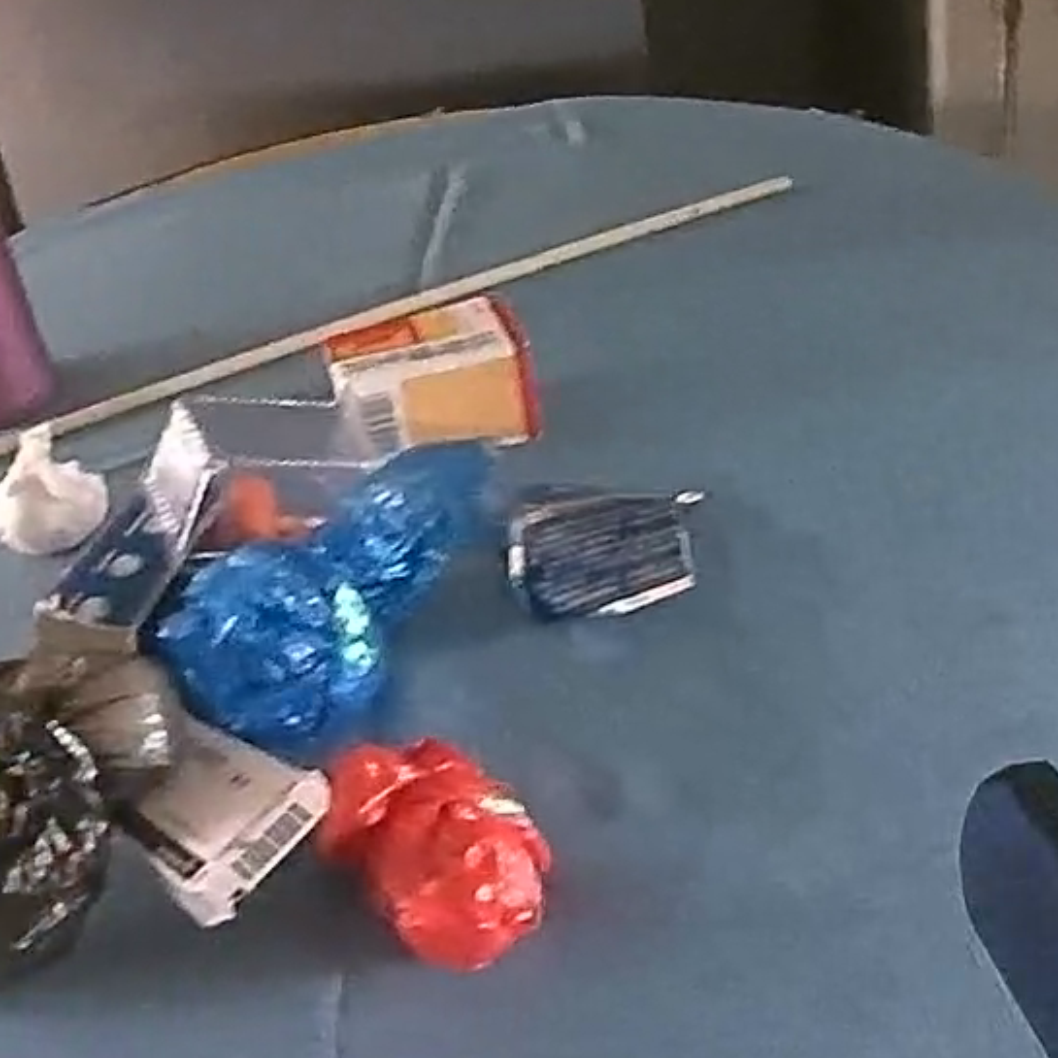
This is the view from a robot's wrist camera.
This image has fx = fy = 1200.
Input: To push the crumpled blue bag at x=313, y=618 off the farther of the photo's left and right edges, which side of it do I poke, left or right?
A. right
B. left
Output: B. left
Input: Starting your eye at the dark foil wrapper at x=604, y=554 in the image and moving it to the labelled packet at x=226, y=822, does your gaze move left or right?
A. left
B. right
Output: A. left
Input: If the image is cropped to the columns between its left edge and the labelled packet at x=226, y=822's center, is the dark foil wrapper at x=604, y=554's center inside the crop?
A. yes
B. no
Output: B. no
